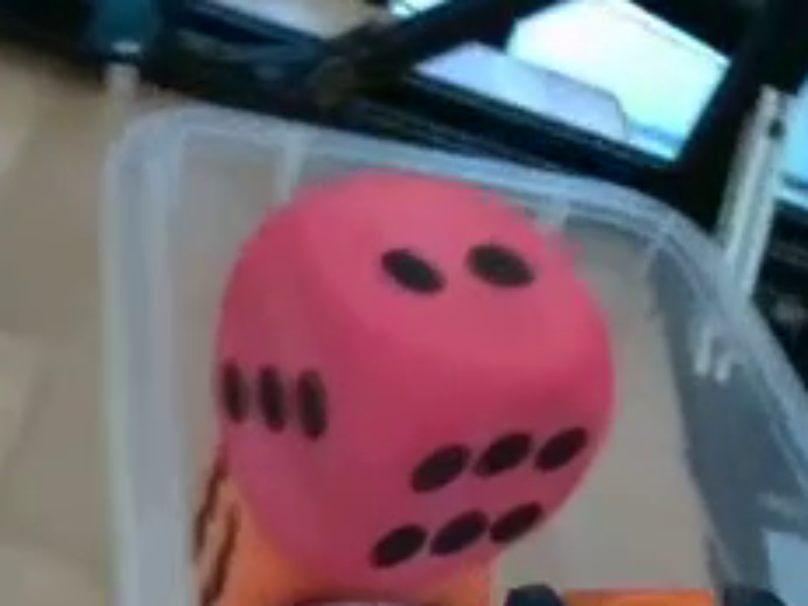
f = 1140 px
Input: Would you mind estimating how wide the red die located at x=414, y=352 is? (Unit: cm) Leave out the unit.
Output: 10.2
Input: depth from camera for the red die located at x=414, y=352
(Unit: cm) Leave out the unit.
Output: 25.3
